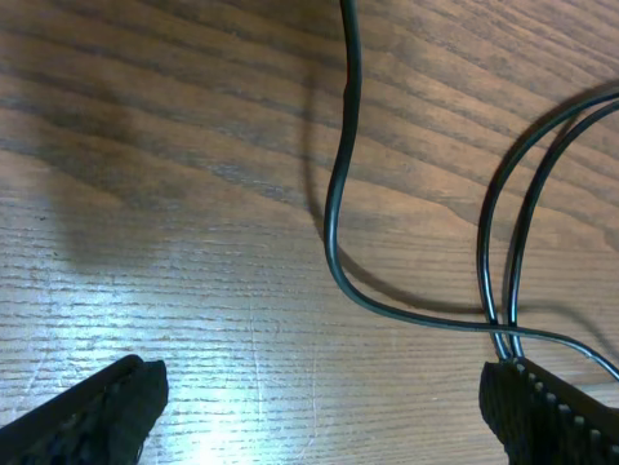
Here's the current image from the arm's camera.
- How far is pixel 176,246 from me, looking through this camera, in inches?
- Its depth is about 5.9 inches.
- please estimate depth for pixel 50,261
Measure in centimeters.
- Maybe 13.9 centimeters.
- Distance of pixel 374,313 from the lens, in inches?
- It's 7.3 inches away.
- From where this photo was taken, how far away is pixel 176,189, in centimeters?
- Looks like 14.7 centimeters.
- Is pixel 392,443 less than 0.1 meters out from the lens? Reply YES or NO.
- NO
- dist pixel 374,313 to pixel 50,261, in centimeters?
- Just about 12.5 centimeters.
